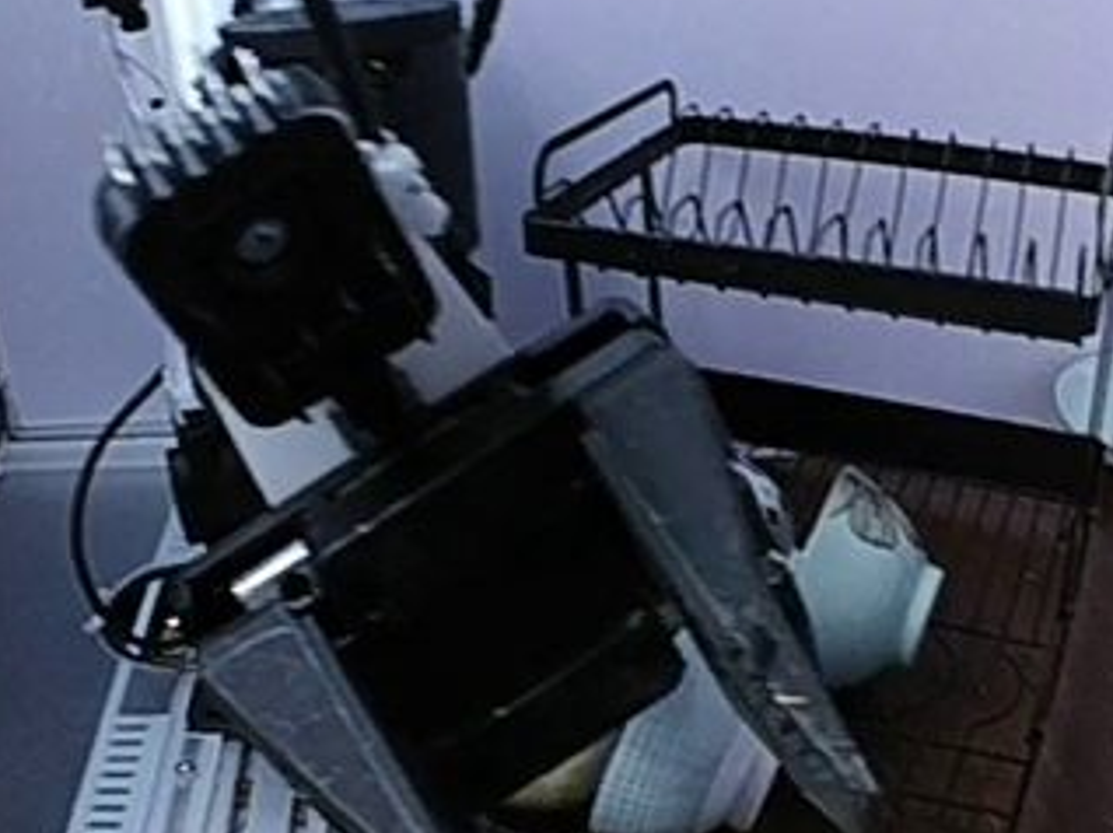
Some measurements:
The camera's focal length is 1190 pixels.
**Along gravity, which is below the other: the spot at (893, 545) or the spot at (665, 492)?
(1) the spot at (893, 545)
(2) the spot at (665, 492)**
(1) the spot at (893, 545)

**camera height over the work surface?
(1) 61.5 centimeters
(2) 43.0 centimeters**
(2) 43.0 centimeters

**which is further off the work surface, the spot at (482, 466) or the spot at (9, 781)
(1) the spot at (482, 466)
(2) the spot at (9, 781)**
(1) the spot at (482, 466)

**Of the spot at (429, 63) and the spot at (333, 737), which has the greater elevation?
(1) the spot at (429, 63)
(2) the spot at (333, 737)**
(1) the spot at (429, 63)

